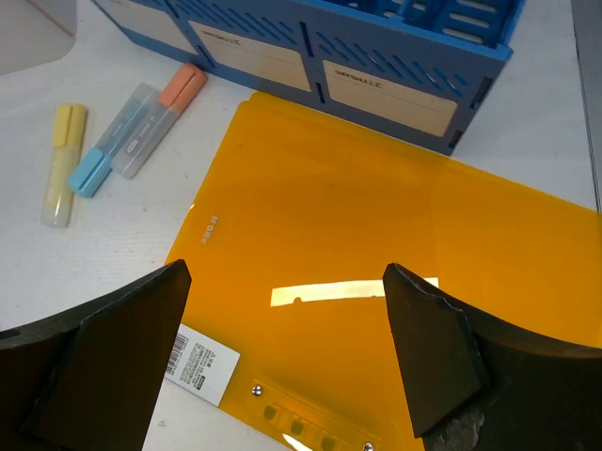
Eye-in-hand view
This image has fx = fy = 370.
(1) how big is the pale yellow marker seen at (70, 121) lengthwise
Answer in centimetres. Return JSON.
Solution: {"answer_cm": 12}
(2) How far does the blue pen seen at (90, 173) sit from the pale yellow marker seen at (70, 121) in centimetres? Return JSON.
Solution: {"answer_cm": 6}
